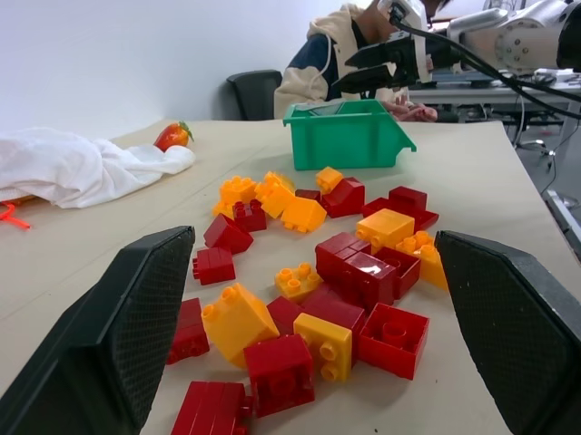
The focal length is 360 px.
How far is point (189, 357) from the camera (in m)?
0.216
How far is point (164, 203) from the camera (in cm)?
44.9
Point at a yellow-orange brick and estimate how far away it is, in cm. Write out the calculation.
Pixel: (237, 322)
Opposite edges: (216, 345), (262, 301)
Size in pixels = √((262 − 216)² + (345 − 301)²) = 64 px
Physical size ≈ 3.6 cm
Distance = focal length × physical size ÷ size in pixels = 360 × 3.6 ÷ 64 = 20.2 cm
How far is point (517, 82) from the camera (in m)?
0.371
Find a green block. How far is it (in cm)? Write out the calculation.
Pixel: (361, 142)
Opposite edges: (292, 138), (403, 131)
Size in pixels = √((403 − 292)² + (138 − 131)²) = 111 px
Physical size ≈ 14.7 cm
Distance = focal length × physical size ÷ size in pixels = 360 × 14.7 ÷ 111 = 47.7 cm
